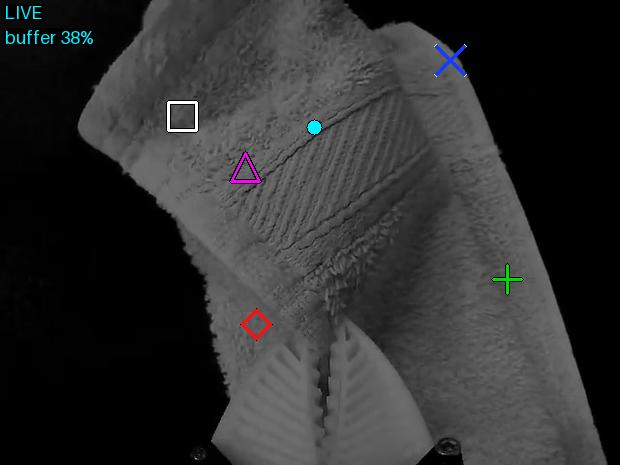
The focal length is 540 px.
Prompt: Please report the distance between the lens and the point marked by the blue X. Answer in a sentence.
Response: The depth of the point marked by the blue X is 6.4 in.

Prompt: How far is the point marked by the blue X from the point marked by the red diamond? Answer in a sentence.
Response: The actual distance between the point marked by the blue X and the point marked by the red diamond is close to 4.1 in.

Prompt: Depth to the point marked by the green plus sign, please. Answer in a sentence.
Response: The camera is separated from the point marked by the green plus sign by 5.9 in.

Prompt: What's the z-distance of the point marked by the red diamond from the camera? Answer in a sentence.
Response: By my estimate, the point marked by the red diamond is 6.4 in from the camera.

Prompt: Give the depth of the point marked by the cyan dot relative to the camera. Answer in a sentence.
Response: The depth at the point marked by the cyan dot is 5.2 in.

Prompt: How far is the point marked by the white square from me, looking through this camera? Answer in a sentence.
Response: The depth of the point marked by the white square is 5.3 in.

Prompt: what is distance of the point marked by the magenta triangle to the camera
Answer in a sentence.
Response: Along the camera's viewing axis, the point marked by the magenta triangle is 5.1 in out.

